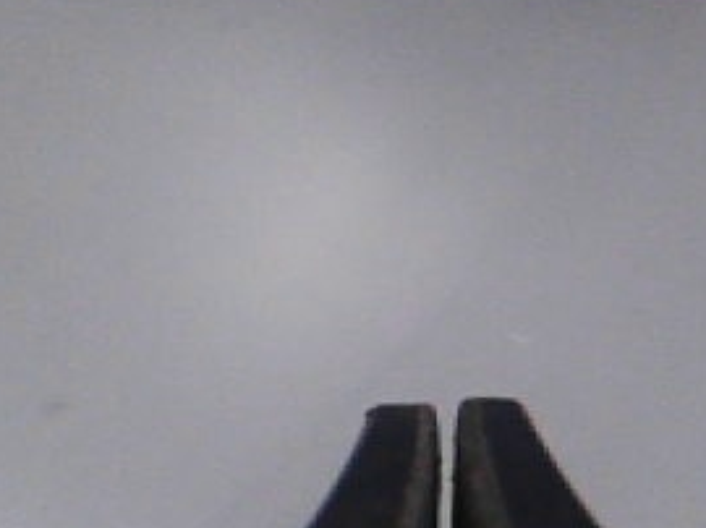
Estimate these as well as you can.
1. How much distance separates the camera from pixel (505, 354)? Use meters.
1.33 m
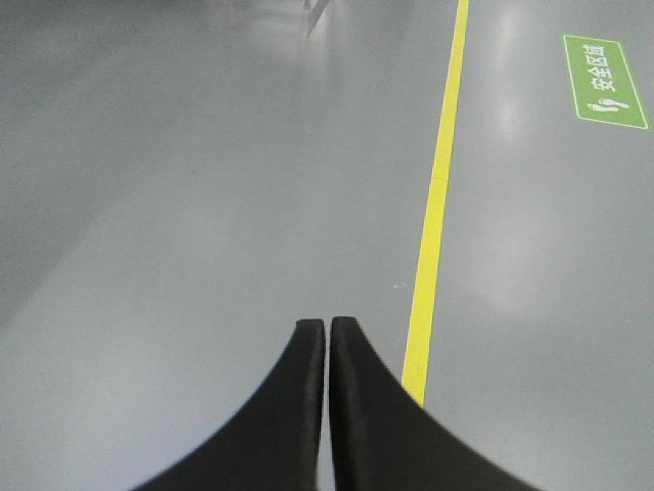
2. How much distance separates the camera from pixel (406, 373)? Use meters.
1.18 m
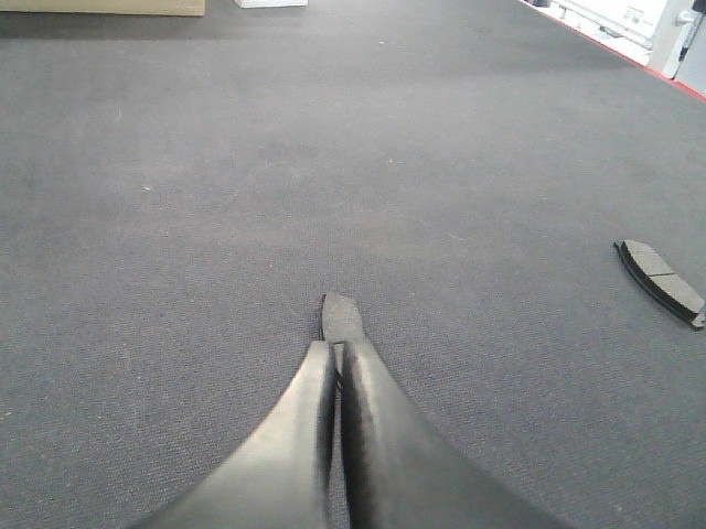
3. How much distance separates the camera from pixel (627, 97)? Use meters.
0.90 m
